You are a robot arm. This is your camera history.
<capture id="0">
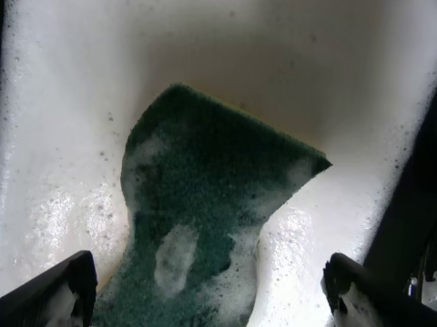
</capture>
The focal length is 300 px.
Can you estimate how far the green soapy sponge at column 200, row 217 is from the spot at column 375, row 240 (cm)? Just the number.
8.8
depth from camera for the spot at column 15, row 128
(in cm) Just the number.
13.3
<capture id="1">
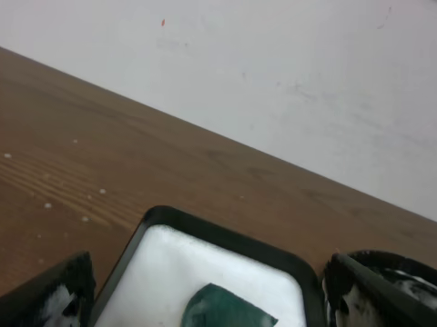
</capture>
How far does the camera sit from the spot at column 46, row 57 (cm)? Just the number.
59.4
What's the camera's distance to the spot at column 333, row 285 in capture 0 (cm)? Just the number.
9.2
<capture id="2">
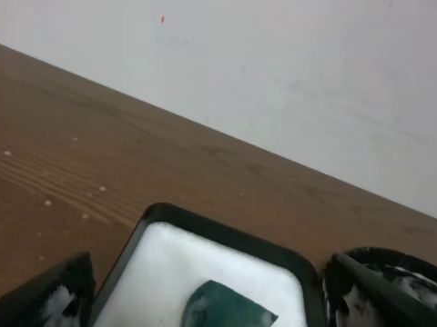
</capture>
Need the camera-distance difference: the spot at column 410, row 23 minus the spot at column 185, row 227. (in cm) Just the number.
15.7
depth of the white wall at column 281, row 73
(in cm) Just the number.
54.5
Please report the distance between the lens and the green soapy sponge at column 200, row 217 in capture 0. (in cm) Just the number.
10.9
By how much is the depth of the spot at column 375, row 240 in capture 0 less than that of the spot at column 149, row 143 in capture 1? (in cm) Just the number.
34.8
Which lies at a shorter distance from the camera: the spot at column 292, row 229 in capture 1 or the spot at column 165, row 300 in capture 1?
spot at column 165, row 300 in capture 1
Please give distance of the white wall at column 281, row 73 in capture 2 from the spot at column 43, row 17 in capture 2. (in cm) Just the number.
46.8
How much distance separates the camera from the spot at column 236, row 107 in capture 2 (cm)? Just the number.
58.7
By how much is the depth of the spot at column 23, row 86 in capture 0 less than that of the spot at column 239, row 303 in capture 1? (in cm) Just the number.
12.3
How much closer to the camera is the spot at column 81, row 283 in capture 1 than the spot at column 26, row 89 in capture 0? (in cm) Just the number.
4.1
